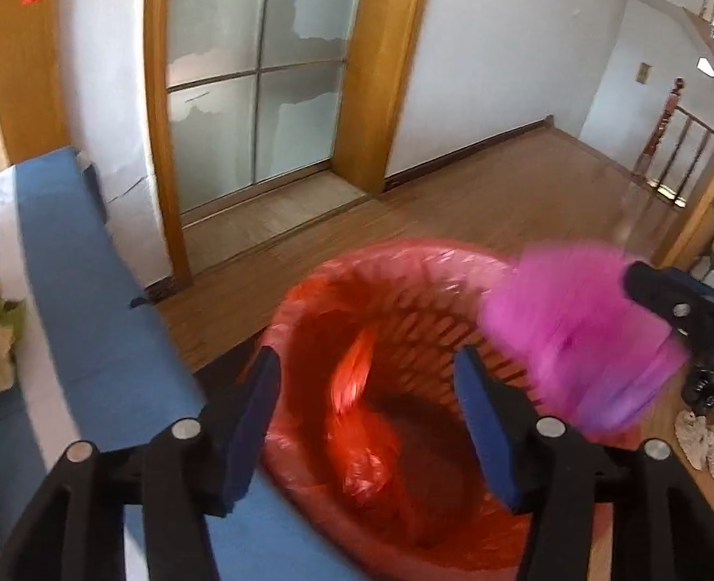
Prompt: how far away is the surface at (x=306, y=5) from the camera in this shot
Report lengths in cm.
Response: approximately 112.8 cm

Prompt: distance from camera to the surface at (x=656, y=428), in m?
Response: approximately 1.020 m

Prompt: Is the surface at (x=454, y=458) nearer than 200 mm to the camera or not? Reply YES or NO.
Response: NO

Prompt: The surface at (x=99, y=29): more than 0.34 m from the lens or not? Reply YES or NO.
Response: YES

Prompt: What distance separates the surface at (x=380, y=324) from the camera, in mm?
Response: approximately 363 mm

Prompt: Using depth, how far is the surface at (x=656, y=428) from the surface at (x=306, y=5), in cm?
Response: approximately 203.2 cm

